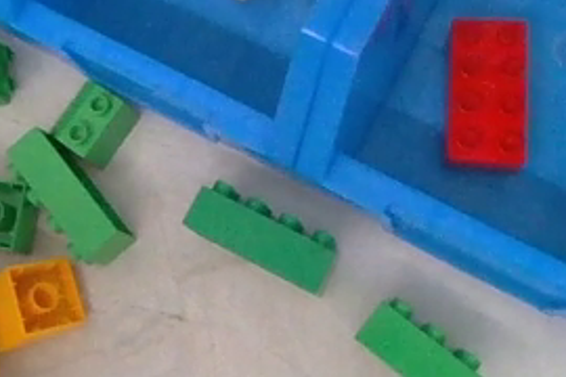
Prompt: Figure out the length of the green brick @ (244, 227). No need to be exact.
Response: about 63 millimetres

